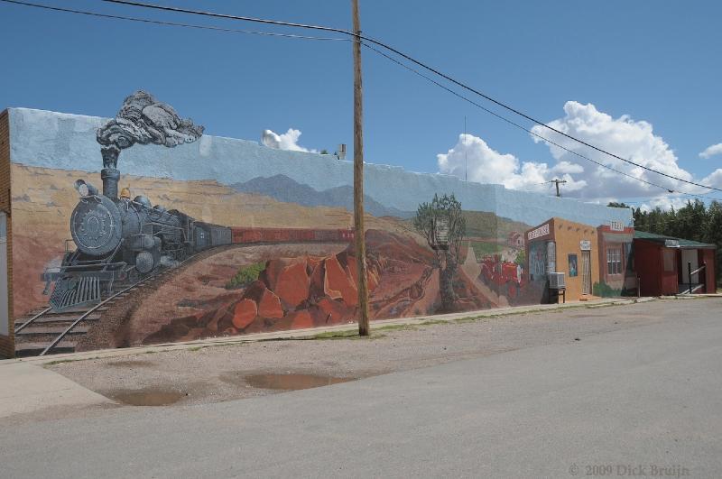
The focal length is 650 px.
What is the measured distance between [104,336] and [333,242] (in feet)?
25.1

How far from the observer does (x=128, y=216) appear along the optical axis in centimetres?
1483

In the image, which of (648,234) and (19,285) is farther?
(648,234)

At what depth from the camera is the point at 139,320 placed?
15.0 metres

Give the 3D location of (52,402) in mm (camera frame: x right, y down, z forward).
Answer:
(-4327, 2293, 9125)

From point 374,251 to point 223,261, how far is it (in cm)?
595

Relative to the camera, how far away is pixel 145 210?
49.9ft

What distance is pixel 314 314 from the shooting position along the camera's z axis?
19203 mm

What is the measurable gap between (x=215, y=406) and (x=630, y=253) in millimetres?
32231

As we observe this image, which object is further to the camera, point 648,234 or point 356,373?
point 648,234

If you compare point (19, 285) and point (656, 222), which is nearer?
point (19, 285)

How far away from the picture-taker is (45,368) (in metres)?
11.9

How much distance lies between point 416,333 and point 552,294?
45.1 feet

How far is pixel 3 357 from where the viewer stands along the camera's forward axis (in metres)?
13.7

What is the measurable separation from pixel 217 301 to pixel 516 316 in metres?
11.6

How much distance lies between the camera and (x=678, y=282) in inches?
1508

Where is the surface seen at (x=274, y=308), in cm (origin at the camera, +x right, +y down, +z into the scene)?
(-240, 194, 1811)

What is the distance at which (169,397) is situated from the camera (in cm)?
944

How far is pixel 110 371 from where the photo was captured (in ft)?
38.3

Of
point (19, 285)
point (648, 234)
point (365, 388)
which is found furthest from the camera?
point (648, 234)

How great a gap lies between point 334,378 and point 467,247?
49.1 feet

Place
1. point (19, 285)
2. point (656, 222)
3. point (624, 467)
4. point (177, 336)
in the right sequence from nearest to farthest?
point (624, 467) → point (19, 285) → point (177, 336) → point (656, 222)

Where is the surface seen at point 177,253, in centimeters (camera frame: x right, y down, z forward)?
(-448, 33, 1587)
